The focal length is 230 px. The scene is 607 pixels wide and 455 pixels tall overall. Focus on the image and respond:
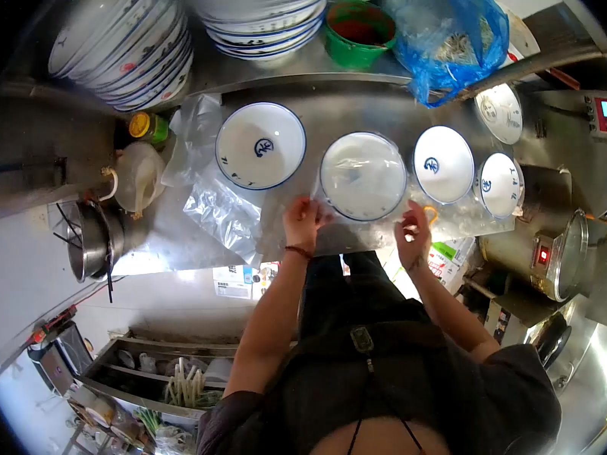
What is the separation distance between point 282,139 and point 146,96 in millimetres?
297

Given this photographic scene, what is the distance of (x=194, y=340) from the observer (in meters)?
1.511

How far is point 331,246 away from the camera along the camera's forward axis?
0.559 metres

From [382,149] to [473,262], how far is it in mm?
1574

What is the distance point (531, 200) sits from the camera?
3.112ft

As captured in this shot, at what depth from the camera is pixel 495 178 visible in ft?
1.667

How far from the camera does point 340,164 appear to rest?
1.453 ft

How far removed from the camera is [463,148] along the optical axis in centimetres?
50.8

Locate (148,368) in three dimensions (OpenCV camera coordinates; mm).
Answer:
(-1237, 1065, 1274)

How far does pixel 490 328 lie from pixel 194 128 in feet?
5.666

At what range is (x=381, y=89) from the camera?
21.01 inches

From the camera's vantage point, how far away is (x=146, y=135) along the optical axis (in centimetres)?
43.5

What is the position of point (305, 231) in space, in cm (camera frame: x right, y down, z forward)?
(0.4, 0.8, 45.2)

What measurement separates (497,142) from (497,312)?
1048 mm

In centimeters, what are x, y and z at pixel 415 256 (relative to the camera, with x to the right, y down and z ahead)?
(20.7, 5.2, 39.6)

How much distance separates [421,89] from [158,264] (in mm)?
748

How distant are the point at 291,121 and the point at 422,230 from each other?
0.331 metres

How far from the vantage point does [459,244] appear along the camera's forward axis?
1.405m
